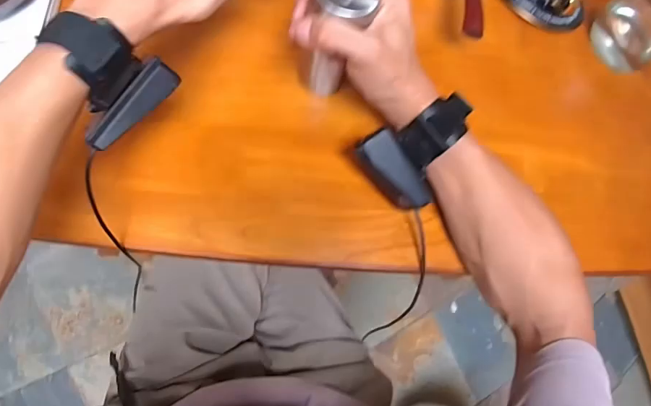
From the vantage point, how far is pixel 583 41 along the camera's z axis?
1.537 ft

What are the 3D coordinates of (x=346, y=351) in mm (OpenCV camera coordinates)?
(30, 184, 531)

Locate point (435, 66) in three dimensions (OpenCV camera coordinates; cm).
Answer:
(11.5, -13.7, 43.0)

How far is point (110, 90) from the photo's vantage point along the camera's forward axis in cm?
23.2

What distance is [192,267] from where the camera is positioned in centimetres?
47.2

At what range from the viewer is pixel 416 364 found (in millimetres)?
1053

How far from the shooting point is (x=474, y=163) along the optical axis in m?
0.334

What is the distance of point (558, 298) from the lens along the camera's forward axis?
30.7cm

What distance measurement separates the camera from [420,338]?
3.556 feet

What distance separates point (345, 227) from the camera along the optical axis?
0.374m

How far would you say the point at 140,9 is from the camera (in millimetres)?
217
